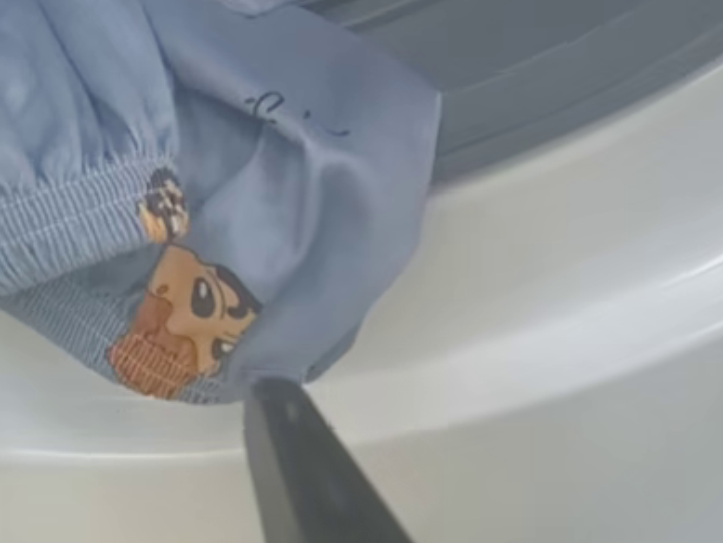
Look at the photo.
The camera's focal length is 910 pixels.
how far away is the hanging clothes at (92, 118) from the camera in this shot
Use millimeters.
Approximately 158 mm
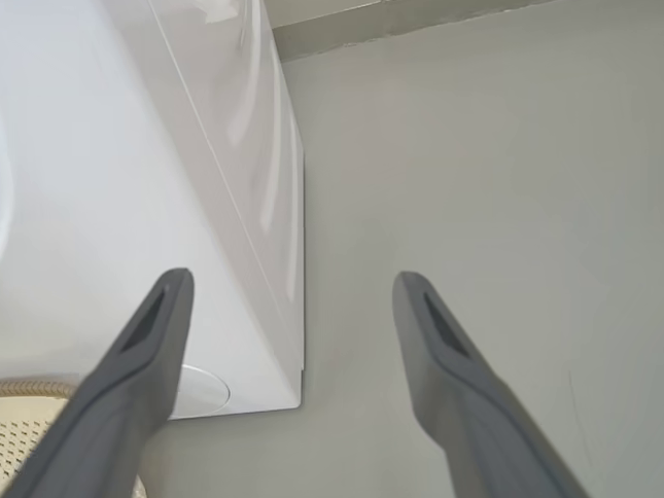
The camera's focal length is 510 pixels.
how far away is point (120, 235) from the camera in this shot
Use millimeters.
Approximately 285 mm
